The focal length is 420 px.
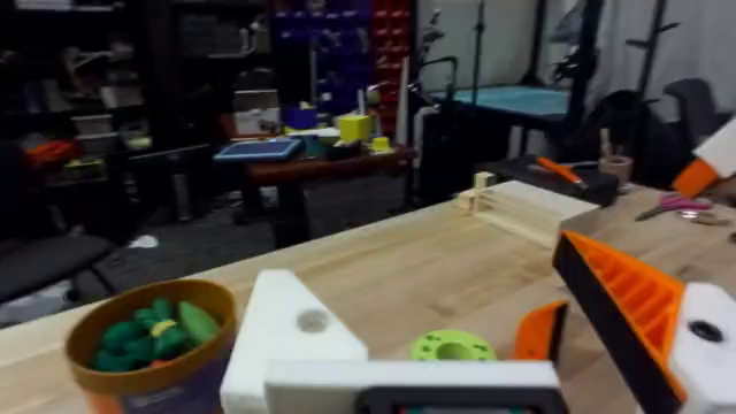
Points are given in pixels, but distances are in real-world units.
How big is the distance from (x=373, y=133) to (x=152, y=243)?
1.833 meters

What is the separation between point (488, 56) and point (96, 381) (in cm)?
309.5

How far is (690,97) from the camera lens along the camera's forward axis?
1.234 meters

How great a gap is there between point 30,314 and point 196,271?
787 millimetres

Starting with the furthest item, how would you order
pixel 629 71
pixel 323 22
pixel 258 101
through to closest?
pixel 323 22 > pixel 629 71 > pixel 258 101

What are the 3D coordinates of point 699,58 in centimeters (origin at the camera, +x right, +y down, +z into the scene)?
(167.0, -76.4, 208.7)

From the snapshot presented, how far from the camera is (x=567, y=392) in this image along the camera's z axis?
0.408m

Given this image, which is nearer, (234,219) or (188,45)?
(234,219)

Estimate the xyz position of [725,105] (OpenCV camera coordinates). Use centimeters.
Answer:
(174.8, -51.5, 203.2)

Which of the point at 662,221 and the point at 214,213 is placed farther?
the point at 214,213

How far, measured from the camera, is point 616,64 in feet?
7.678

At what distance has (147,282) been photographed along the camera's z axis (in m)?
2.353

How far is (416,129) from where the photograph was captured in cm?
280.5

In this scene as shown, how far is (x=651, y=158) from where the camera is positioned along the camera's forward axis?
141.9 centimetres

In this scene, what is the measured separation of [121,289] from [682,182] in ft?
8.358

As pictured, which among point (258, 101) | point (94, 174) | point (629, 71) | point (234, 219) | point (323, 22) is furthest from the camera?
point (323, 22)

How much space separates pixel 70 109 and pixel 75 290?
6.229 ft

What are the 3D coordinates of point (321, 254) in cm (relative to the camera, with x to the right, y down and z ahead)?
(-7.2, 7.2, 69.3)

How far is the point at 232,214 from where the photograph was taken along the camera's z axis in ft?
10.417

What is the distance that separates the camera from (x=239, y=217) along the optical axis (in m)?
3.079

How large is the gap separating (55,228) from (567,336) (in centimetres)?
229.1

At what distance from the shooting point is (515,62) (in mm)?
3029

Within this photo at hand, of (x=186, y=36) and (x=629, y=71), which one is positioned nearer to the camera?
(x=629, y=71)
